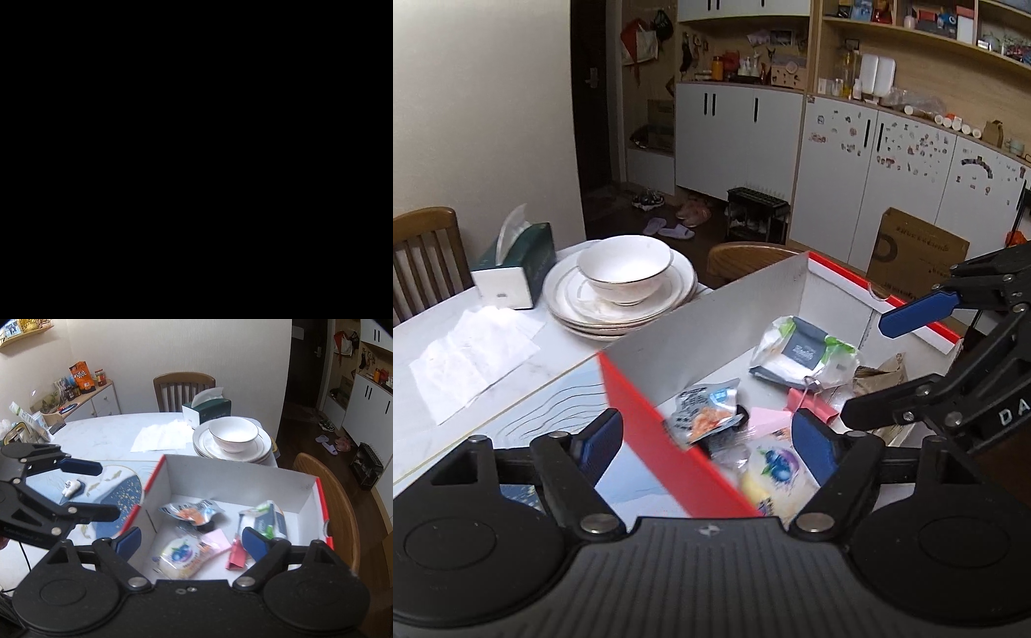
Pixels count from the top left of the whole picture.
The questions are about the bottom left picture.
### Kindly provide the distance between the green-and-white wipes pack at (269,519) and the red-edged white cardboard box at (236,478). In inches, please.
3.7

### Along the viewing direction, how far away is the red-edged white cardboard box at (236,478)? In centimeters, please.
31.2

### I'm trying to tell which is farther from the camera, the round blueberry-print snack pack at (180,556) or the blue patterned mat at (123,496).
blue patterned mat

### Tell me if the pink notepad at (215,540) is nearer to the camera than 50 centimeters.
Yes

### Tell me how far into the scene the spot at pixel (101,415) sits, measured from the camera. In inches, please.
43.4

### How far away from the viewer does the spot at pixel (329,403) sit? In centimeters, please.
191.7

